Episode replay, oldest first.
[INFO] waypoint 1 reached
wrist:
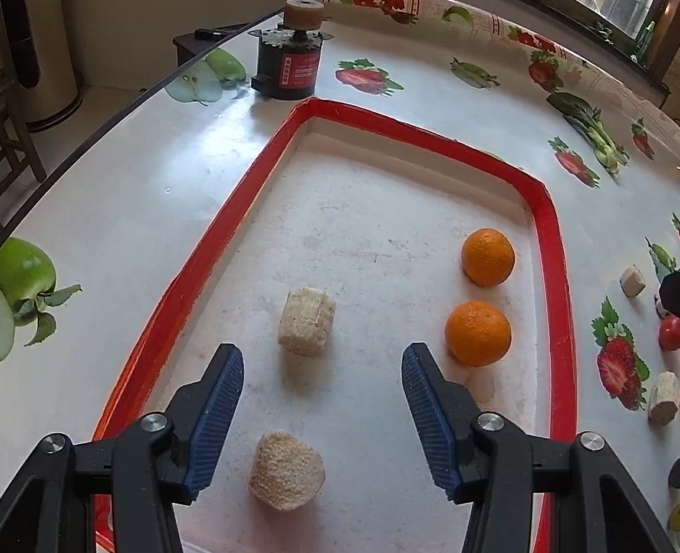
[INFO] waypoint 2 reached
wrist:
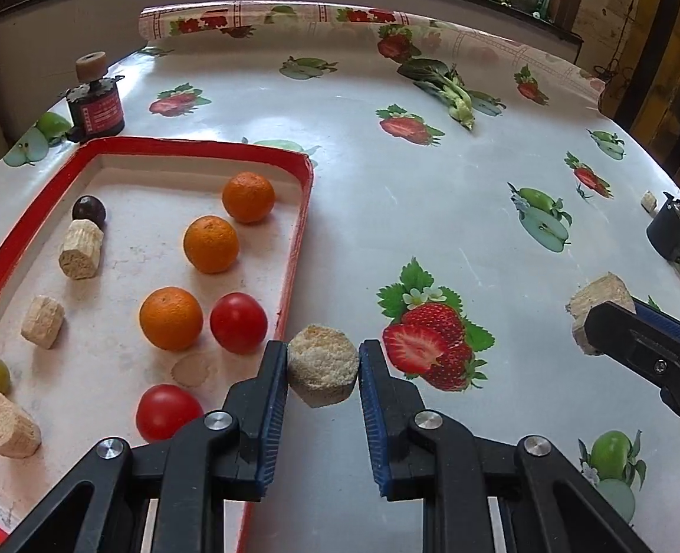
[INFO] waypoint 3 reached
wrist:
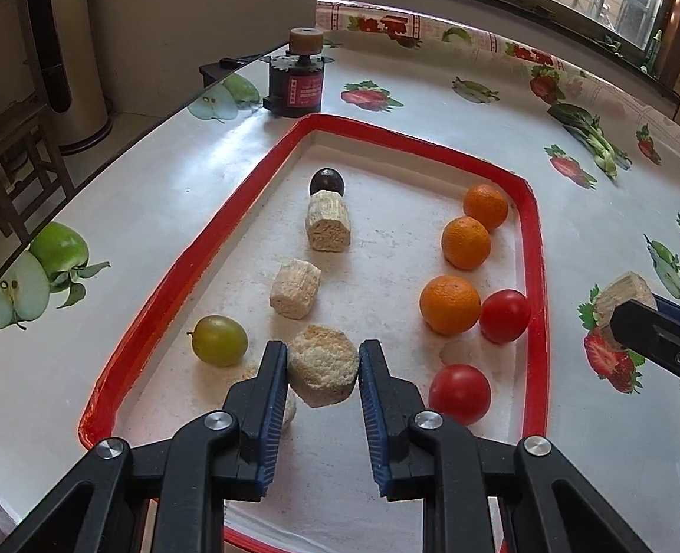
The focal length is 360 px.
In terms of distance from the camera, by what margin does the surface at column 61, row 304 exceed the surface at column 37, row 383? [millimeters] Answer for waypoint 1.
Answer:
26 millimeters.
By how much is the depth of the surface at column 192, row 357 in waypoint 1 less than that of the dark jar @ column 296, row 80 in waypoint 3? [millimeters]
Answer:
155 millimeters.
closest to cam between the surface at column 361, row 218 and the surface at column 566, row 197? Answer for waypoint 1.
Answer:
The surface at column 361, row 218.
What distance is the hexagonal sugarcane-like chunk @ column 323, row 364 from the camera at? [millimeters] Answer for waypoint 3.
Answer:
113 millimeters.
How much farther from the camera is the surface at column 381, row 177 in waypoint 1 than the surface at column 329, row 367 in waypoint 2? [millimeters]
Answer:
142 millimeters.
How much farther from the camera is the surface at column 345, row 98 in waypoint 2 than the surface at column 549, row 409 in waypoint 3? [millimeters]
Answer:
216 millimeters.
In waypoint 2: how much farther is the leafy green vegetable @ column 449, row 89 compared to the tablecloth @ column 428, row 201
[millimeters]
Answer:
132 millimeters.
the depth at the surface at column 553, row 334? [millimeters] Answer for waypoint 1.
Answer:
194 millimeters.
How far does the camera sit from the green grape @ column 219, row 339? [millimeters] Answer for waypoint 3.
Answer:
167 millimeters.
